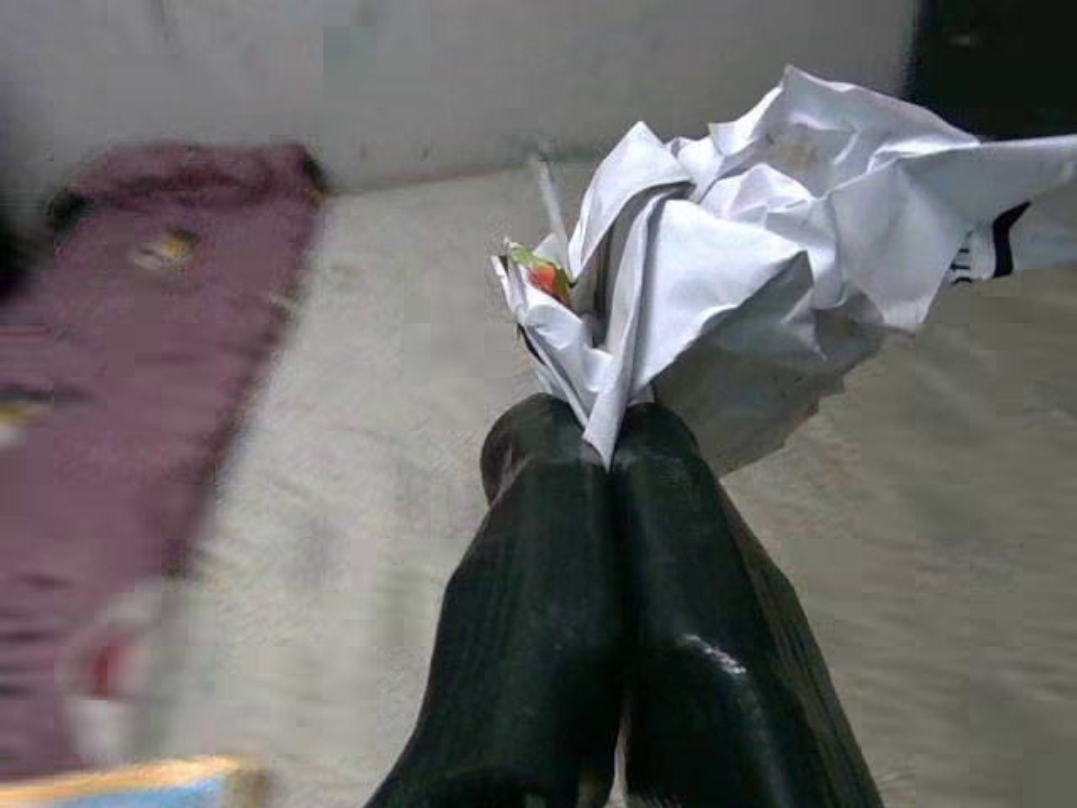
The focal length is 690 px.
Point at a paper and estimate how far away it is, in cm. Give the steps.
Position in the image: (742, 261)
Edges: (544, 388), (956, 129)
Size in pixels = √((956 - 544)² + (388 - 129)²) = 487 px
True size ≈ 7.0 cm
Distance = focal length · true size / size in pixels = 690 · 7.0 / 487 = 9.9 cm
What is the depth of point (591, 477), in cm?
7.3
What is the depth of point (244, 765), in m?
0.43
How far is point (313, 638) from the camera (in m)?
0.51
